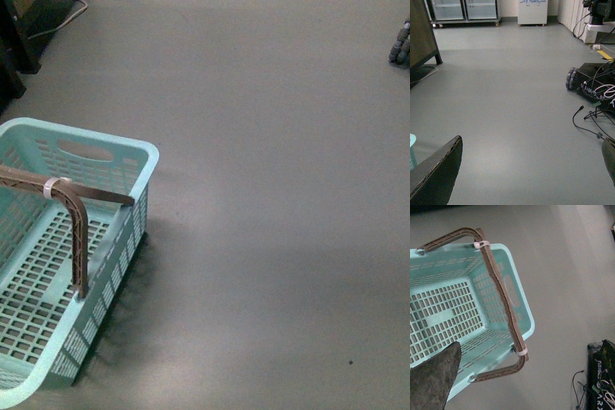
> Need the farther of the point at (434, 168) and the point at (579, 130) from the camera.
[1] the point at (434, 168)
[2] the point at (579, 130)
[2] the point at (579, 130)
> Is it the case that the point at (585, 89) is closer to the camera than the point at (445, 145)?
[1] Yes
[2] No
[2] No
> Please tell me the depth of the point at (434, 166) as seen from the camera.
[1] 7 cm
[2] 34 cm
[3] 16 cm
[1] 7 cm
> How far off is the point at (434, 157) from whoever took this picture?
[1] 4 cm
[2] 2 cm
[3] 1 cm
[4] 8 cm
[4] 8 cm
> From where this photo was taken, how far away is the point at (607, 155)?
[1] 4 cm
[2] 9 cm
[2] 9 cm
> What is the distance between the point at (445, 145) and the point at (585, 89), measured point to point?
[1] 64 cm
[2] 103 cm
[2] 103 cm
> If you stretched a string from the point at (607, 155) straight to the point at (434, 168), how long would it be?
[1] 17 cm
[2] 9 cm
[2] 9 cm
